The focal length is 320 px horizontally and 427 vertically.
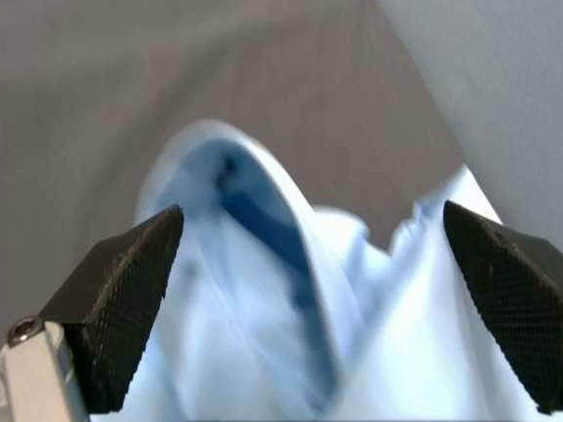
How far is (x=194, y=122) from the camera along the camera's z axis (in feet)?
0.822

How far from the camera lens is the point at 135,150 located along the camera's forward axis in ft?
0.737

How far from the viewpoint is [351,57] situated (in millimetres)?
368

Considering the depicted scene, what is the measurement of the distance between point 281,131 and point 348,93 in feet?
0.330

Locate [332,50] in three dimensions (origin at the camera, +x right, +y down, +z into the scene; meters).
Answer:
(0.058, -0.134, 0.356)

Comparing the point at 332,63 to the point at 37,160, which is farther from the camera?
the point at 332,63

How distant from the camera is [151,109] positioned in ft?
0.791

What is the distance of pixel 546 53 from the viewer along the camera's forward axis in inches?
13.49

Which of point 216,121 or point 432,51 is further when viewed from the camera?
point 432,51

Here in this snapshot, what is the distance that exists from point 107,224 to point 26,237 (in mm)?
41

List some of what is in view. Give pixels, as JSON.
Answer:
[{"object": "pale blue shirt", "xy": [270, 372]}]

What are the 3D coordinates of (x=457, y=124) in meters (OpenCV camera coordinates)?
(0.242, -0.089, 0.432)

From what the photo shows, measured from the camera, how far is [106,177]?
8.30 inches

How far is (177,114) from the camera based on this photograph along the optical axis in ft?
0.811

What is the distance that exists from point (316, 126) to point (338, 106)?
0.040 meters

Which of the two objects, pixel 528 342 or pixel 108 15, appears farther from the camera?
pixel 108 15

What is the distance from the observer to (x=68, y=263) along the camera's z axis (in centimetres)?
18.5

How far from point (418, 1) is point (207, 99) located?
13.74 inches
